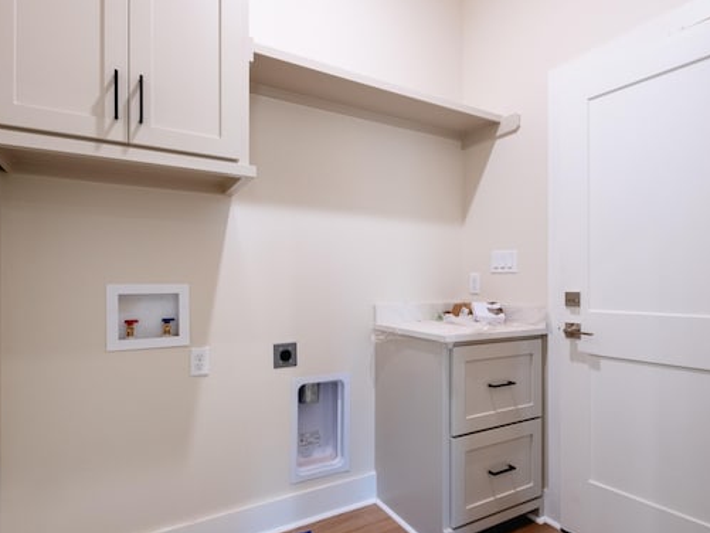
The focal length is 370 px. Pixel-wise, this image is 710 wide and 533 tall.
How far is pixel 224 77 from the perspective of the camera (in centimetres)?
131

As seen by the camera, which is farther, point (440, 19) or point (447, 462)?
point (440, 19)

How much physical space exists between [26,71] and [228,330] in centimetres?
113

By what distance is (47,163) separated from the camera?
49.9 inches

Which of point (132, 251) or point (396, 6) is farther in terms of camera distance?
point (396, 6)

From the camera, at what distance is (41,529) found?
1.30m

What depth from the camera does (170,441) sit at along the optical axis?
1.52 m

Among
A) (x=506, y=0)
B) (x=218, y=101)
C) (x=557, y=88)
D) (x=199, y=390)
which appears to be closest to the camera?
(x=218, y=101)

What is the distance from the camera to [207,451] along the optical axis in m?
1.60

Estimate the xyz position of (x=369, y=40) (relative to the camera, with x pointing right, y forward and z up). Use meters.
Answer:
(0.07, 2.14, 1.28)

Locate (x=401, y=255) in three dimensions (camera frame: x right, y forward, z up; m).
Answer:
(0.26, 2.17, 0.06)

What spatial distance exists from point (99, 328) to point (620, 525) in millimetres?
2266

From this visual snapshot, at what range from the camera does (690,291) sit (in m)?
1.47

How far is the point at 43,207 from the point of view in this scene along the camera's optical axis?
132cm

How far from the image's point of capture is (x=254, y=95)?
1.74 m

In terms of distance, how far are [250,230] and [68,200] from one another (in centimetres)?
71

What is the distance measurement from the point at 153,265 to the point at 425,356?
124cm

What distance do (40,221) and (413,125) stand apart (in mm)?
1882

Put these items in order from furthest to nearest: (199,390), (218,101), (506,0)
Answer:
(506,0)
(199,390)
(218,101)

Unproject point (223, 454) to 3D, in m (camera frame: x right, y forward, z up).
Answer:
(-0.60, 1.63, -0.85)

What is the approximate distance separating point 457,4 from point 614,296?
6.72 feet

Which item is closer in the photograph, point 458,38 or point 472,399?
point 472,399

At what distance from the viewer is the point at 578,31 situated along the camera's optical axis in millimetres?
1893
